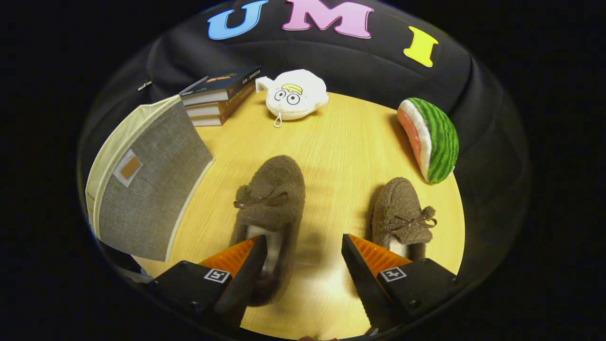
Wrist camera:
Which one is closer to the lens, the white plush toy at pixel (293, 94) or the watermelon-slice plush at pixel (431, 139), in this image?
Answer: The watermelon-slice plush
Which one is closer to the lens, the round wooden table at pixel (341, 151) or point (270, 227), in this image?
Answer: Point (270, 227)
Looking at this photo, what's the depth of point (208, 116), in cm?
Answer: About 31.5 centimeters
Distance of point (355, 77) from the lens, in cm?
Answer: About 50.9 centimeters
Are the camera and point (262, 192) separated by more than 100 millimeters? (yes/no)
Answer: Yes
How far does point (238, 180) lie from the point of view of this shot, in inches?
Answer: About 10.6 inches
